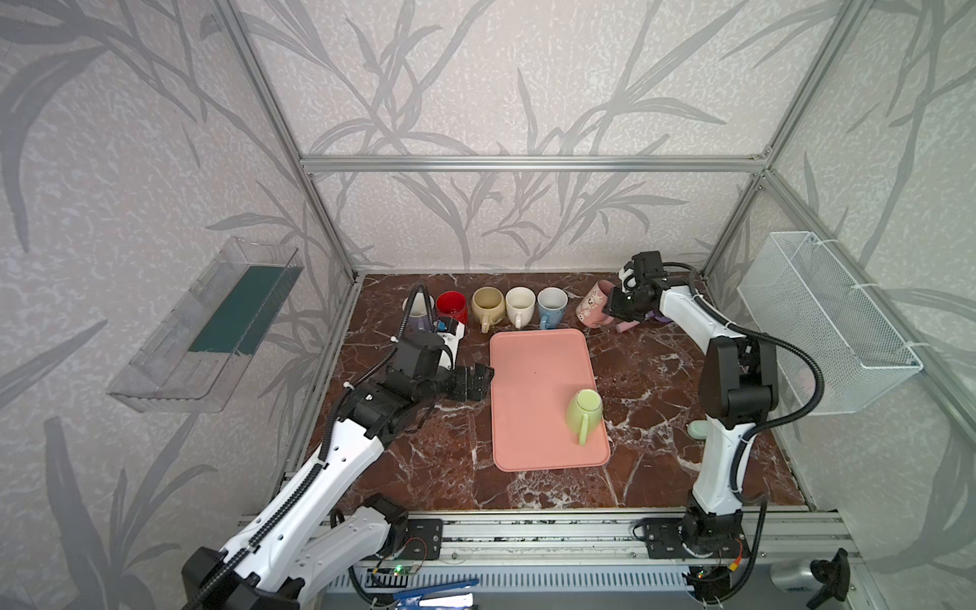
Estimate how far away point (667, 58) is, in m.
0.81
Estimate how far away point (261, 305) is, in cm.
66.8
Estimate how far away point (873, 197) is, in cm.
71.4
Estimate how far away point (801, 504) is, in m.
0.81
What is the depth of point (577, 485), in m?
0.82
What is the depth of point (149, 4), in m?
0.59
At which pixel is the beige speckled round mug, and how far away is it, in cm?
(486, 303), 110.6 cm
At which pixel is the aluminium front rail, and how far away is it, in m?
(557, 550), 0.744 m
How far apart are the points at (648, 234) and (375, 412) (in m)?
0.99
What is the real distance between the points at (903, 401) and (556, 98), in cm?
90.0
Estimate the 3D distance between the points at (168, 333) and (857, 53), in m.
1.37
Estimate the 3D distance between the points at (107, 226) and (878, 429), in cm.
131.1
